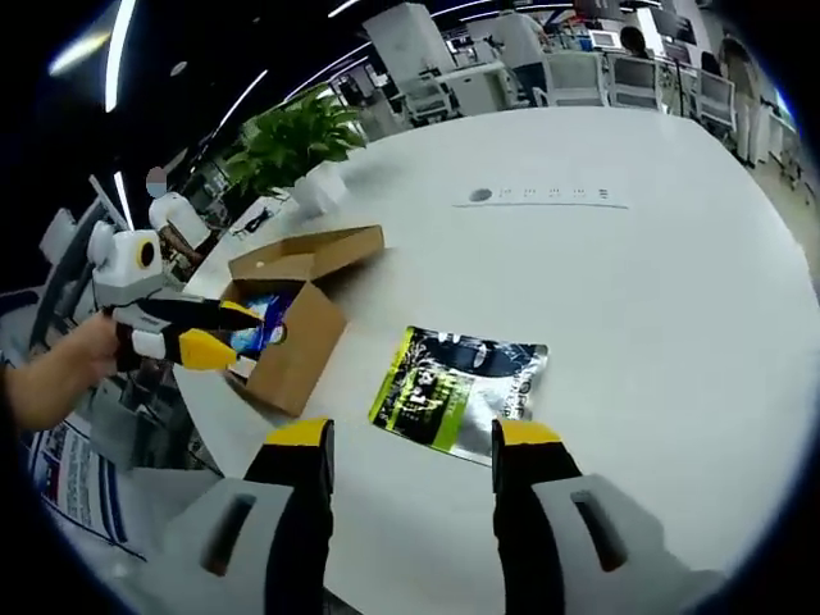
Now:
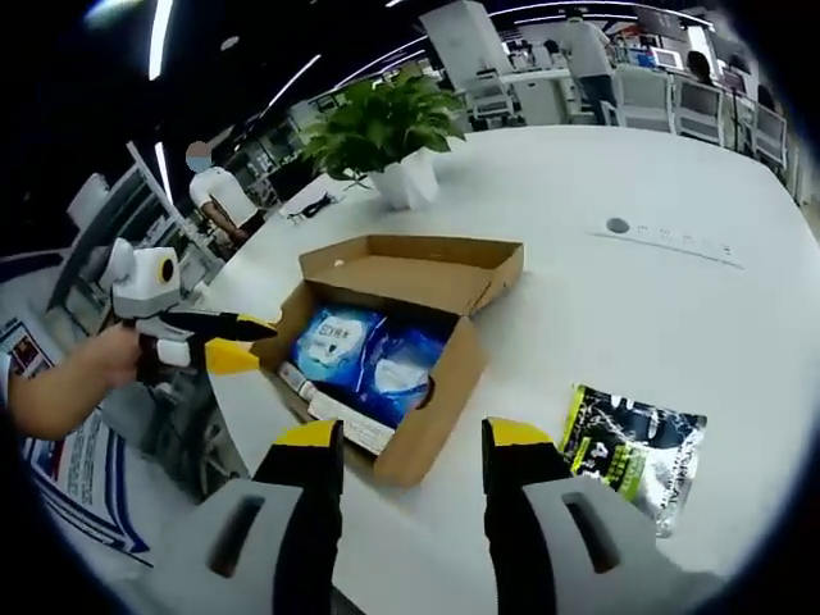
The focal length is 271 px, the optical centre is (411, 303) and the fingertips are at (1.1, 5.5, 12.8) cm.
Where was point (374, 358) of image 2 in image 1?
[269, 325]
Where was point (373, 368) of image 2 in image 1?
[269, 332]
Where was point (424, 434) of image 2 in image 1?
[287, 368]
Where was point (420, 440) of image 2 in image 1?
[285, 372]
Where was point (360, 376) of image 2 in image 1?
[261, 338]
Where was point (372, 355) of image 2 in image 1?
[268, 323]
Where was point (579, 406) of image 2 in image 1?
[409, 343]
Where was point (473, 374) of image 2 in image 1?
[332, 328]
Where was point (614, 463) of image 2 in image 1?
[438, 389]
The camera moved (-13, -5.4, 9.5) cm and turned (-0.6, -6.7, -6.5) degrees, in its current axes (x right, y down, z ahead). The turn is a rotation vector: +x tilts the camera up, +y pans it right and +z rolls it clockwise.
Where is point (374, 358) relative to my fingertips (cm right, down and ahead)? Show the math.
Same point in image 1: (269, 325)
Lens distortion: too large to triangulate
Depth ≈ 30.1 cm
Right of the camera = (x - centre x) · depth / focal length = (374 - 411) · 30.1 / 271 = -4.1 cm
Down from the camera = (y - centre y) · depth / focal length = (358 - 303) · 30.1 / 271 = 6.1 cm
From the fingertips = (right, down, depth) - fingertips = (-4.1, 6.1, 30.1) - (1.1, 5.5, 12.8) = (-5.2, 0.6, 17.3) cm
Is that point where the fingertips would close? no
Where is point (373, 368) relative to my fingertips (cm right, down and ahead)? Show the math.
Same point in image 1: (269, 332)
Lens distortion: too large to triangulate
Depth ≈ 29.1 cm
Right of the camera ≈ -4.2 cm
Down from the camera ≈ 7.2 cm
From the fingertips = (right, down, depth) - fingertips = (-4.2, 7.2, 29.1) - (1.1, 5.5, 12.8) = (-5.3, 1.7, 16.3) cm
Is that point where the fingertips would close? no
